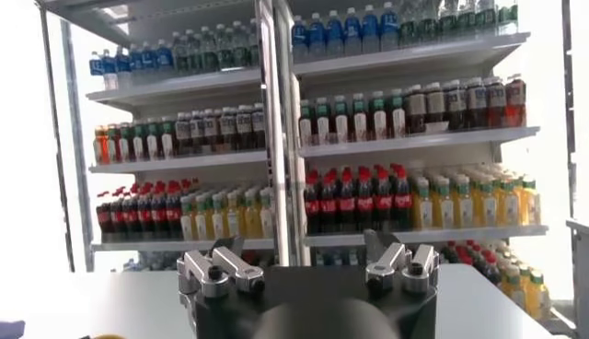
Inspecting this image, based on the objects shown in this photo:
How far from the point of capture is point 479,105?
112.4cm

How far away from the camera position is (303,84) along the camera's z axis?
143.3 centimetres

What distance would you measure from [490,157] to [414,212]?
0.57m

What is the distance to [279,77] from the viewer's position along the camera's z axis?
115.1 centimetres

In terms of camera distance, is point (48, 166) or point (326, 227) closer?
point (326, 227)

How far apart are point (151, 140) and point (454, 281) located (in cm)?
128.2

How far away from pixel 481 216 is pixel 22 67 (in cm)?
291.1

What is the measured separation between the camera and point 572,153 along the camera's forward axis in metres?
0.95

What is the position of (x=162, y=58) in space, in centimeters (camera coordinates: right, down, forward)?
(-60.9, -51.5, 136.6)

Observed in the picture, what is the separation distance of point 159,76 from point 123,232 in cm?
72.9

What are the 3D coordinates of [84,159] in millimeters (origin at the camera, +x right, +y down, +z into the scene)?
(-1481, -93, 2101)

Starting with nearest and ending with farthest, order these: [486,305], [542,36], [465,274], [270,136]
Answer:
[486,305]
[465,274]
[270,136]
[542,36]

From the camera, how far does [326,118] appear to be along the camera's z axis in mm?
1224

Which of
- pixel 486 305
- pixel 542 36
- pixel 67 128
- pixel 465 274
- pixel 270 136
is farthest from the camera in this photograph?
pixel 67 128

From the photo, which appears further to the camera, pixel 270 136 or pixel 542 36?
pixel 542 36

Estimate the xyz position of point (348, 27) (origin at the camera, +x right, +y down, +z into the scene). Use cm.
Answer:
(20.4, -58.7, 122.6)

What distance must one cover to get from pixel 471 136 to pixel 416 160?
38.4 cm

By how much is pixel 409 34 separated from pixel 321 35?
34.4cm

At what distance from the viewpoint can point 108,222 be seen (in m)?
1.39

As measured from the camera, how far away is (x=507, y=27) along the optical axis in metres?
1.14

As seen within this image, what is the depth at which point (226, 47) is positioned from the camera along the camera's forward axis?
1.32 metres

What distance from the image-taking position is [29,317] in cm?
59.1
